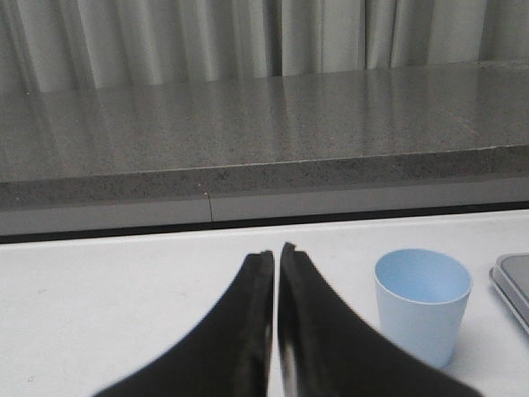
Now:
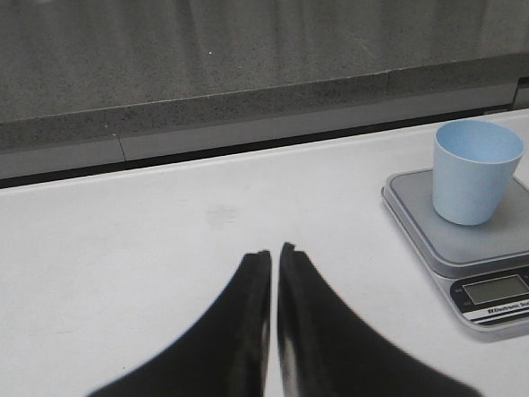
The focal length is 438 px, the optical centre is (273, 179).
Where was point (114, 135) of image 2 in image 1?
[205, 195]
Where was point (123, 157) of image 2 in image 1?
[211, 217]
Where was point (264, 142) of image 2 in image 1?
[353, 214]
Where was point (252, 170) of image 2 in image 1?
[340, 241]
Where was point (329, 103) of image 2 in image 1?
[427, 177]
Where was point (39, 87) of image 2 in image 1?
[144, 148]
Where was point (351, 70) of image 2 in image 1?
[451, 144]
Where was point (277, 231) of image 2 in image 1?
[367, 306]
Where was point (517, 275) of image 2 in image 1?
out of view
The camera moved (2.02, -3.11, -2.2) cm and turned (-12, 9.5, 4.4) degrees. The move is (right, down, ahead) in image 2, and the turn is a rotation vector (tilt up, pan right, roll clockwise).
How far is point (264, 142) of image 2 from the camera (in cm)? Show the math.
Same point in image 1: (353, 214)
Lens distortion: small
Without the rotation = (353, 214) rotated by (12, -9.5, -4.4) degrees = (278, 119)
Parallax in y = 119 - 142 = -23 px
Pixels from centre = 119 - 179 = -60 px
Depth = (focal length · move down - pixels from centre · move ahead) / parallax = (438 · (-3.11) - (-60) · (-2.2)) / (-23) = (-1362.18 - 132) / (-23) = -1494.18 / (-23) = 65.0 cm
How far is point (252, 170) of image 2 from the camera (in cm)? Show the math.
Same point in image 1: (340, 241)
Lens distortion: small
Without the rotation = (340, 241) rotated by (12, -9.5, -4.4) degrees = (267, 146)
Parallax in y = 146 - 170 = -24 px
Pixels from centre = 146 - 179 = -33 px
Depth = (focal length · move down - pixels from centre · move ahead) / parallax = (438 · (-3.11) - (-33) · (-2.2)) / (-24) = (-1362.18 - 72.6) / (-24) = -1434.78 / (-24) = 59.8 cm
